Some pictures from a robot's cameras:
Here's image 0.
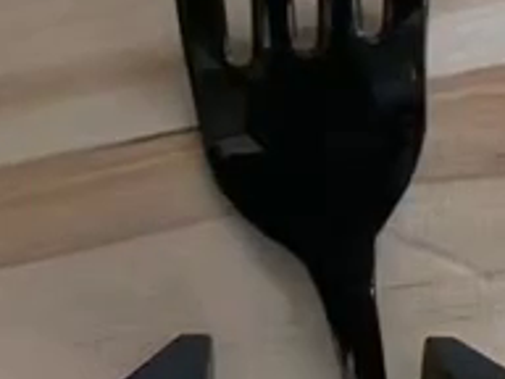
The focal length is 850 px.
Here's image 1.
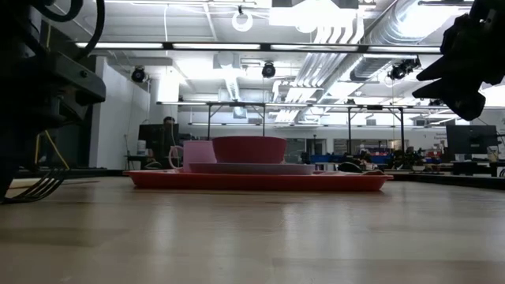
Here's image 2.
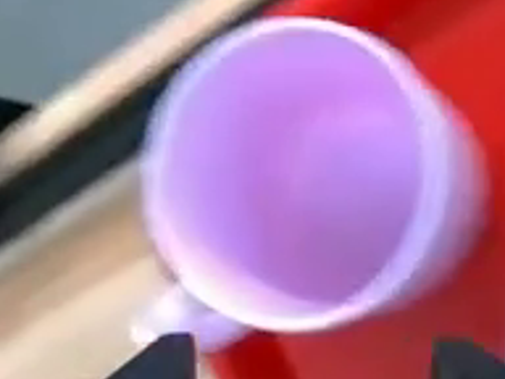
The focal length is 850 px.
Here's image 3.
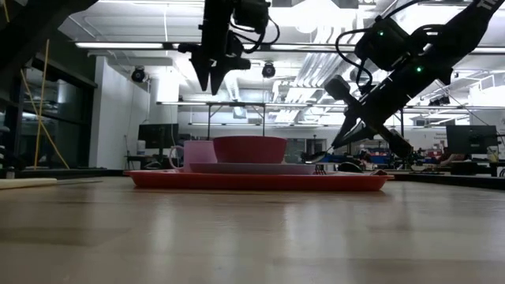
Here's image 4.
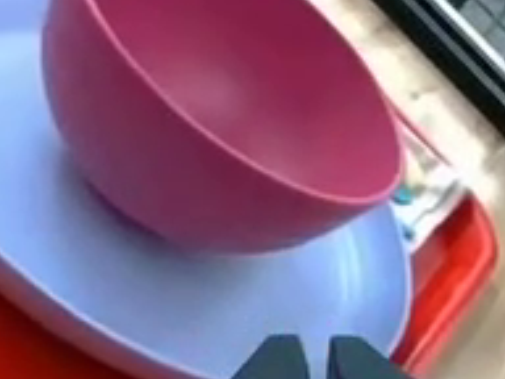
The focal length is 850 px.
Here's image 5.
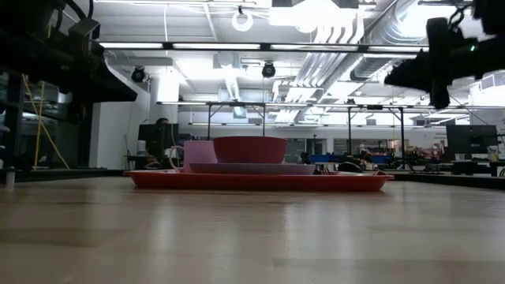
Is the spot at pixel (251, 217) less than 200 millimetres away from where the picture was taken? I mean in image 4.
No
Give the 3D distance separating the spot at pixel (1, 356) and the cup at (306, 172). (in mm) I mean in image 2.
Roughly 173 millimetres
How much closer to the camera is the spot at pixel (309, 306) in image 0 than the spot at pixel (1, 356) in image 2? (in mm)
274 millimetres
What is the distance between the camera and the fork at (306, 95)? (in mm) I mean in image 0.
Roughly 94 millimetres
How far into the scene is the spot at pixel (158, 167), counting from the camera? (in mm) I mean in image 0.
Roughly 99 millimetres
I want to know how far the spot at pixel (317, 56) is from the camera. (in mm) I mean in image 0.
Roughly 93 millimetres
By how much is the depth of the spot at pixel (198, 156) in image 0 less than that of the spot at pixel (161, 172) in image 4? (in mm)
178 millimetres
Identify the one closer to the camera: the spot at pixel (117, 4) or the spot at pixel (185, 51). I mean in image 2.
The spot at pixel (185, 51)
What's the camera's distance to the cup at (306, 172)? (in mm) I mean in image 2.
Roughly 313 millimetres
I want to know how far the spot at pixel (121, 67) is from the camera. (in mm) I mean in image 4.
Roughly 257 millimetres
